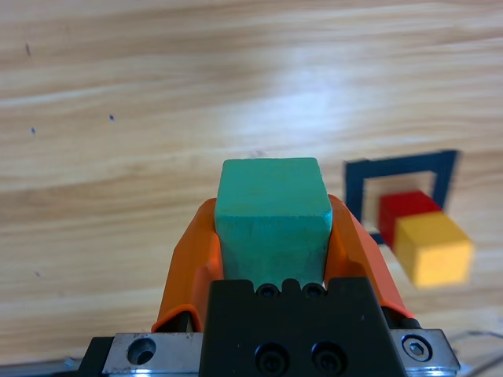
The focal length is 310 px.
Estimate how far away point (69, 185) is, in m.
0.277
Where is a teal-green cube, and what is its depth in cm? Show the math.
Location: (273, 210)
Endpoints: (215, 224), (331, 222)
Span in the image = √((331 - 215)² + (224 - 222)²) = 116 px
Physical span ≈ 4.0 cm
Depth = focal length × physical span / span in the image = 310 × 4.0 / 116 = 10.7 cm
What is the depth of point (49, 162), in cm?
26.5
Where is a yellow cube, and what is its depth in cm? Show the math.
Location: (432, 249)
Endpoints: (395, 254), (471, 244)
Span in the image = √((471 - 395)² + (254 - 244)²) = 77 px
Physical span ≈ 5.8 cm
Depth = focal length × physical span / span in the image = 310 × 5.8 / 77 = 23.4 cm
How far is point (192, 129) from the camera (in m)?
0.255
